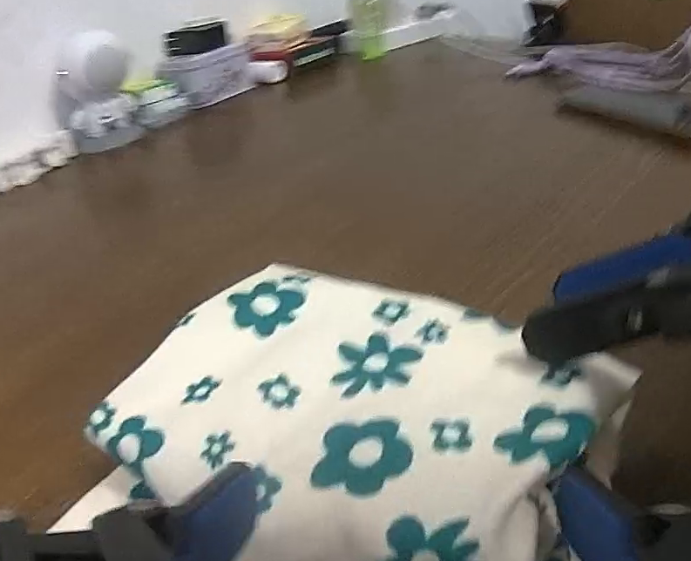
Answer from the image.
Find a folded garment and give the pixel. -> [373, 434]
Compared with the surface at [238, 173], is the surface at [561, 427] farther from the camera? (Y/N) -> N.
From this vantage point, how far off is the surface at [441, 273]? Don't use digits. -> Thirty-seven centimetres.
